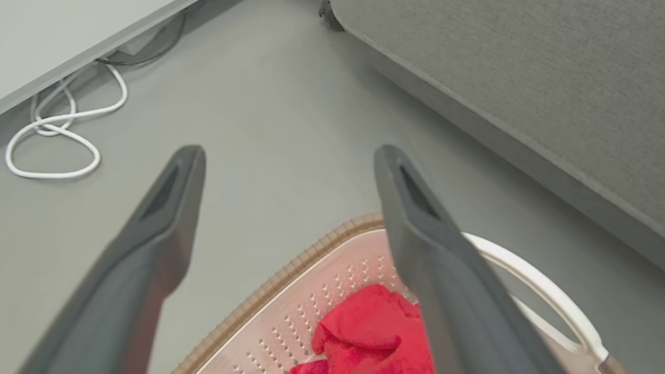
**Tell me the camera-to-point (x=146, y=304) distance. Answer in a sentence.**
The estimated depth of point (x=146, y=304) from the camera is 7 cm.

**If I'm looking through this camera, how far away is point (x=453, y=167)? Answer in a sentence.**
From the viewpoint of this photo, point (x=453, y=167) is 53 cm away.

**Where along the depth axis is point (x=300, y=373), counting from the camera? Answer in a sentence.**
The camera sees point (x=300, y=373) at a depth of 39 cm.

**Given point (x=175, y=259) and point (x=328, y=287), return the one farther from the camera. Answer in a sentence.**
Looking at point (x=175, y=259) and point (x=328, y=287), the one further back is point (x=328, y=287).

